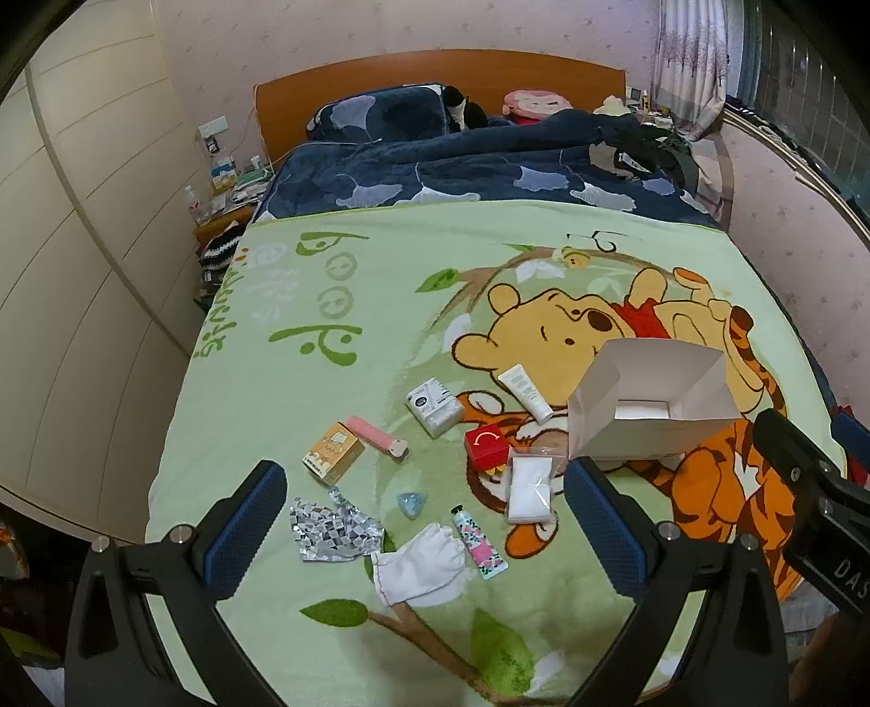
How wide must the gripper open to fit around the grey-white box @ 434,407?
6.4 cm.

Judging by the image, how wide do you think the red box @ 487,447 is?
6.0 cm.

Tell me: the silver foil wrapper @ 329,528 or the orange box @ 333,453, which is nearer the camera?
The silver foil wrapper.

Depth comparison between the floral tube @ 479,541 and the dark blue quilt @ 463,163: which is farther?
The dark blue quilt.

